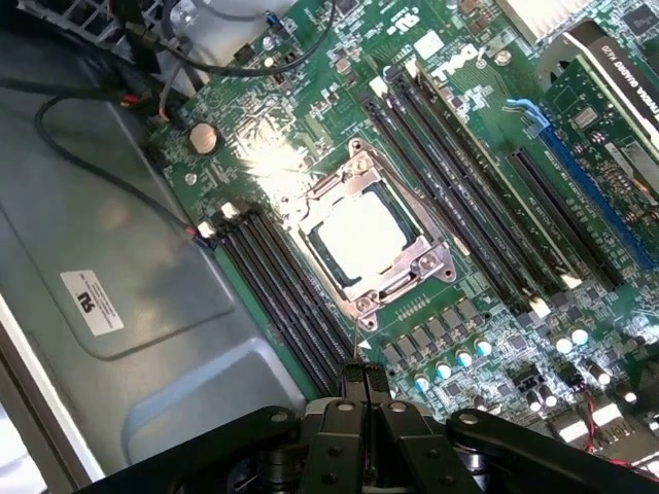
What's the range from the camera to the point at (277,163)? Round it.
0.26 metres
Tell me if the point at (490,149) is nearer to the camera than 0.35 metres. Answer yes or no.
yes
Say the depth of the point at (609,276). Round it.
0.21 metres
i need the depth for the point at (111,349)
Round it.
0.16 metres
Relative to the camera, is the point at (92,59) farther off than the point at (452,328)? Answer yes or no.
yes
